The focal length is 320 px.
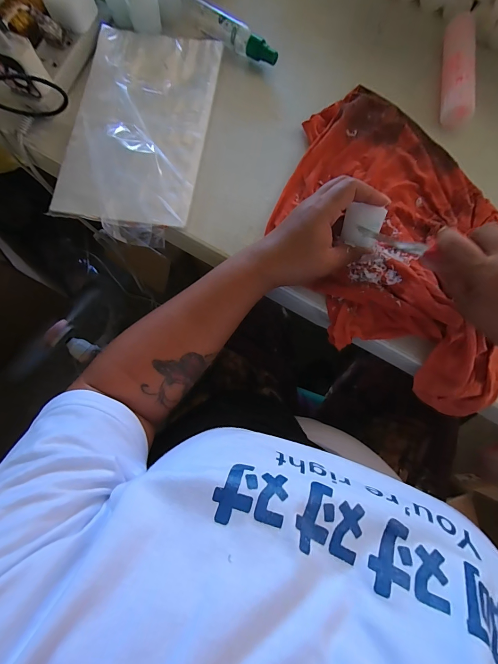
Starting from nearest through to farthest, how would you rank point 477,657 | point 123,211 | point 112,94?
point 477,657 → point 123,211 → point 112,94

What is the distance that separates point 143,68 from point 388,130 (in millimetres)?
312

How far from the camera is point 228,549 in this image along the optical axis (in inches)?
6.72

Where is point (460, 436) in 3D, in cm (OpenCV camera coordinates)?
(62.6, 30.9, 93.1)

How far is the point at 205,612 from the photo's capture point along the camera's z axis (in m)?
0.15

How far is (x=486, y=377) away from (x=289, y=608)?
0.27 metres

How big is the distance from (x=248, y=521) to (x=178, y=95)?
1.515 feet

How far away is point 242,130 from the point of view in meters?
0.39

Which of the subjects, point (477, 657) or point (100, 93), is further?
point (100, 93)

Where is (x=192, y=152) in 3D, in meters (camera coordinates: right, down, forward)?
(-0.067, -0.213, 0.374)

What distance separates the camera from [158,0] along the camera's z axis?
0.39 metres

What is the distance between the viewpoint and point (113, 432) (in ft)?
0.81

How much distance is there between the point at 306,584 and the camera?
169 mm

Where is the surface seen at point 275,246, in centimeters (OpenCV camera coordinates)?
(2.4, -7.8, 28.9)

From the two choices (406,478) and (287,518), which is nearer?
(287,518)

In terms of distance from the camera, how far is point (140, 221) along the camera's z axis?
1.145 ft

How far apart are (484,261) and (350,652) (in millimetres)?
258

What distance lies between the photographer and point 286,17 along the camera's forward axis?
0.44 metres

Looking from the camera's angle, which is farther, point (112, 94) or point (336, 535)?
point (112, 94)

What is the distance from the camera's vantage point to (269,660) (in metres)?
0.14

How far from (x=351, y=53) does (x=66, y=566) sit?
0.61 metres

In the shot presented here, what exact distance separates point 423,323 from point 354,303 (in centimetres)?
6.7

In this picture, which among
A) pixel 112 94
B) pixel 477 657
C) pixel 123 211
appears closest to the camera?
pixel 477 657
